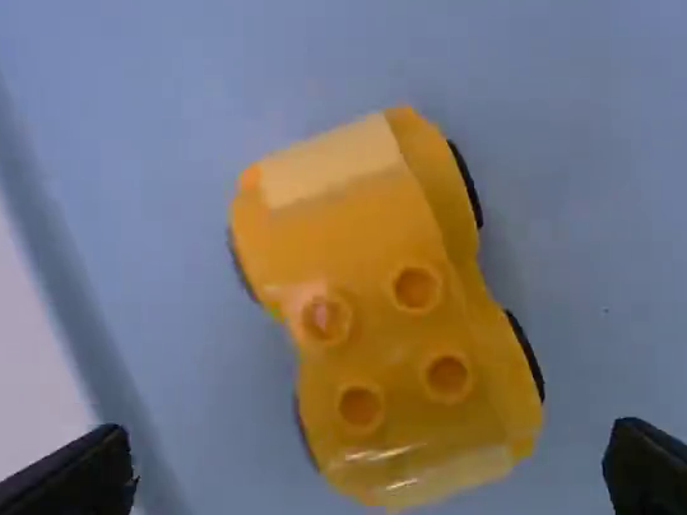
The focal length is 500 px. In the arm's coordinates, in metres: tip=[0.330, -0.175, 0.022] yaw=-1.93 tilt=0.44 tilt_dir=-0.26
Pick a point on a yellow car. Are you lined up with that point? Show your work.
Yellow car: at (379, 314)
Spot straight below the gripper: (372, 437)
Offset right in the image ≈ 0.001 m
Offset up in the image ≈ 0.025 m
Image right, in the arm's axes = (cos(yaw), sin(yaw)) = (cos(-1.93), sin(-1.93)) = (-0.352, -0.936)
Image up, in the arm's axes = (-sin(yaw), cos(yaw)) = (0.936, -0.352)
Move = offset right × image right + offset up × image up = 0.001 × (-0.352, -0.936) + 0.025 × (0.936, -0.352) = (0.023, -0.010) m
Goal = tip + move = (0.330, -0.175) + (0.023, -0.010) = (0.353, -0.185) m
Distance to move = √(0.023² + (-0.010)²) = 0.025 m
Lined up (within 0.02 m)? 0.025 ≥ 0.02, so no
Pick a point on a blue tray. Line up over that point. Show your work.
Blue tray: at (646, 210)
Spot straight below the gripper: (372, 437)
Offset right in the image ≈ 0.078 m
Offset up in the image ≈ 0.049 m
Image right, in the arm's axes = (cos(yaw), sin(yaw)) = (cos(-1.93), sin(-1.93)) = (-0.352, -0.936)
Image up, in the arm's axes = (-sin(yaw), cos(yaw)) = (0.936, -0.352)
Move = offset right × image right + offset up × image up = 0.078 × (-0.352, -0.936) + 0.049 × (0.936, -0.352) = (0.018, -0.090) m
Goal = tip + move = (0.330, -0.175) + (0.018, -0.090) = (0.348, -0.265) m
Distance to move = √(0.018² + (-0.090)²) = 0.092 m
Lined up to begin with (within 0.02 m)? 0.092 ≥ 0.02, so no
